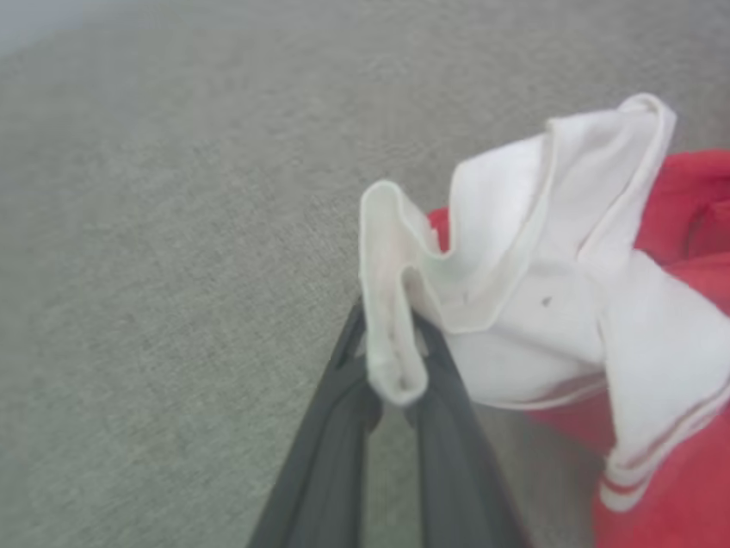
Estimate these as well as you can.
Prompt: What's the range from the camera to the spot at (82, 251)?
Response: 18.2 centimetres

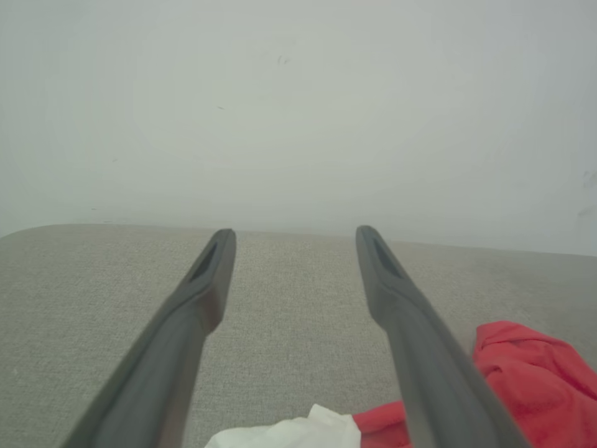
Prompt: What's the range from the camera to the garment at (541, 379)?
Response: 19.7 centimetres

